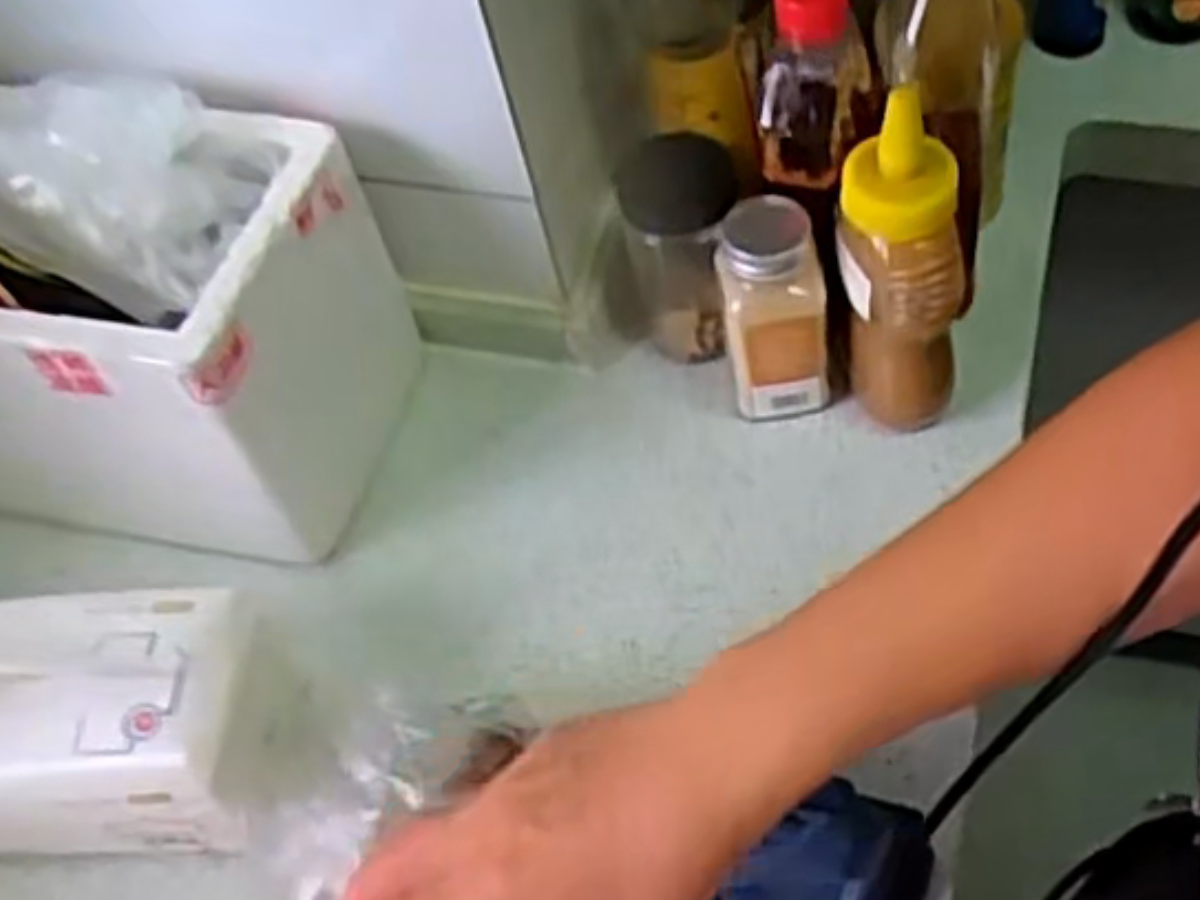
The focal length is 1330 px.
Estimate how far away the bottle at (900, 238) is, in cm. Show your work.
Edges: (891, 90), (918, 430)
Actual span ≈ 16.0 cm
Span in pixels = √((918 − 891)² + (430 − 90)²) = 341 px
Distance from the camera = focal length × actual span ÷ span in pixels = 1330 × 16.0 ÷ 341 = 62.4 cm
